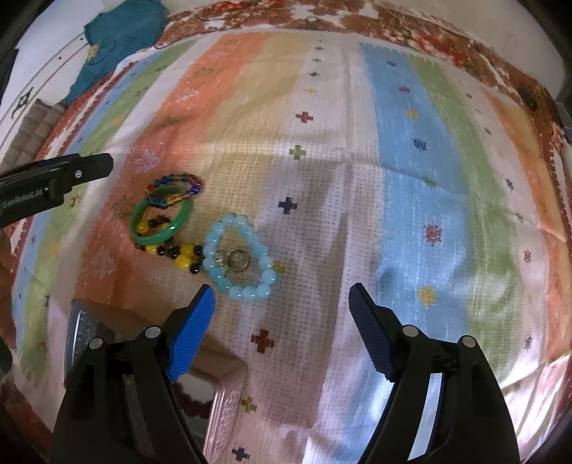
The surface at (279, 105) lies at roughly 24 cm from the camera.
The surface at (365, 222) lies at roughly 18 cm from the camera.
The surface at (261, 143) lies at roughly 21 cm from the camera.
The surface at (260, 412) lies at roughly 13 cm from the camera.
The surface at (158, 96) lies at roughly 27 cm from the camera.
